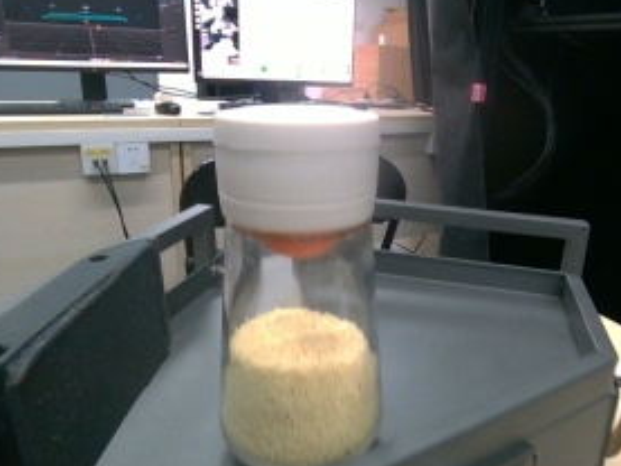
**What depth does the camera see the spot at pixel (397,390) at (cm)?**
25.2

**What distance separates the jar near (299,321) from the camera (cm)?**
17.8

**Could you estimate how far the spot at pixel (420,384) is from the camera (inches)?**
10.1

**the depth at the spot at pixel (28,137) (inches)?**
51.5

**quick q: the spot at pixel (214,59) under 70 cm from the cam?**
No.

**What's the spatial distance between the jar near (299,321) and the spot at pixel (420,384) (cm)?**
11.2

